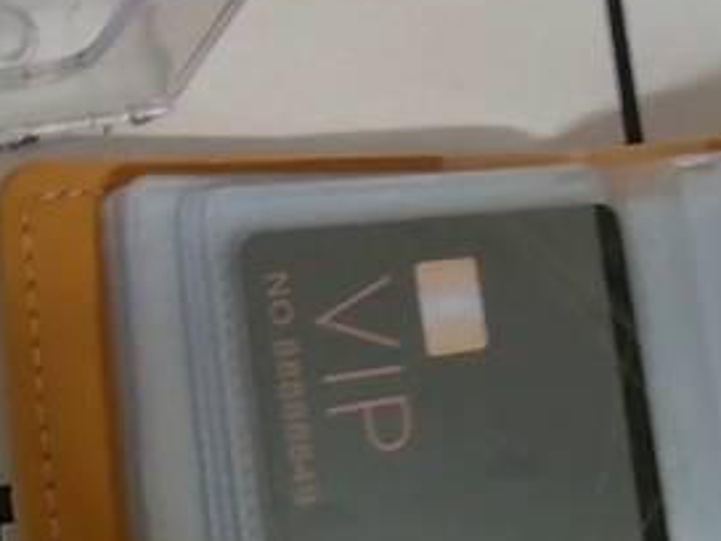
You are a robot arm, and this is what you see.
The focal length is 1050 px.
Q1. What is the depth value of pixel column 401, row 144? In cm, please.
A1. Approximately 14.0 centimetres.

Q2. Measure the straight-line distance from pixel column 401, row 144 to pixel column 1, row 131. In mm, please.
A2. approx 53 millimetres

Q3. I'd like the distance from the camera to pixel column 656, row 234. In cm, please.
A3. Pixel column 656, row 234 sits about 14.4 centimetres away.

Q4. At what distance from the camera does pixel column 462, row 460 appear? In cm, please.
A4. Around 12.4 centimetres.

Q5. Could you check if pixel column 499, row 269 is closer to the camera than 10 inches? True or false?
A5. True.

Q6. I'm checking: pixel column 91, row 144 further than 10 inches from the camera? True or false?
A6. False.

